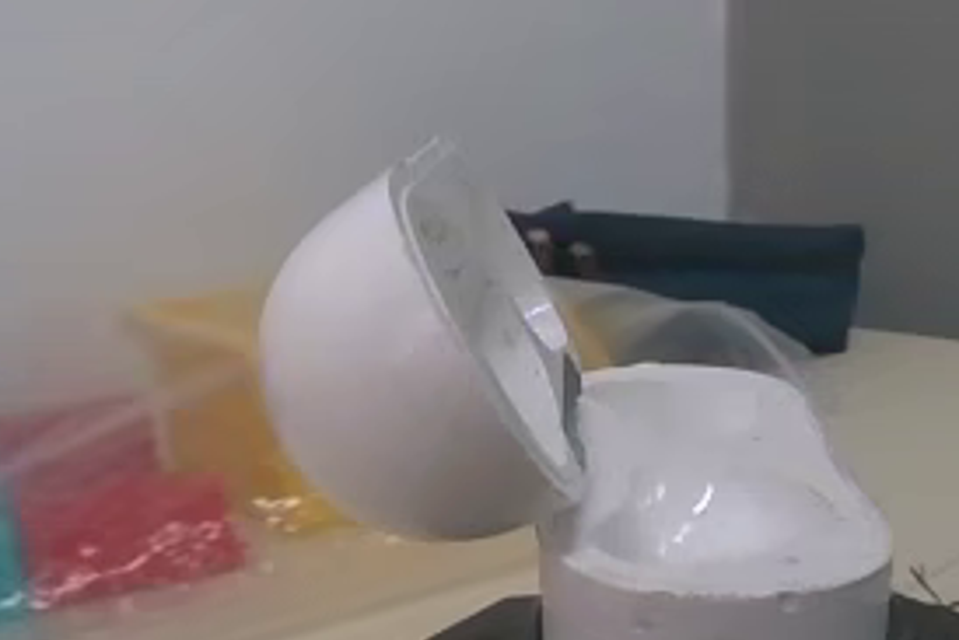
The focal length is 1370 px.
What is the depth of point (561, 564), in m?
0.08
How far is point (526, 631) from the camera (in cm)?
8.5
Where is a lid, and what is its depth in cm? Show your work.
Position in the image: (421, 379)
Endpoints: (336, 210), (495, 529)
Span in pixels = sqrt((495 - 336)**2 + (529 - 210)**2) = 356 px
True span ~ 2.0 cm
Depth = focal length * true span / span in pixels = 1370 * 2.0 / 356 = 7.7 cm
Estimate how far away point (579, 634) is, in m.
0.08
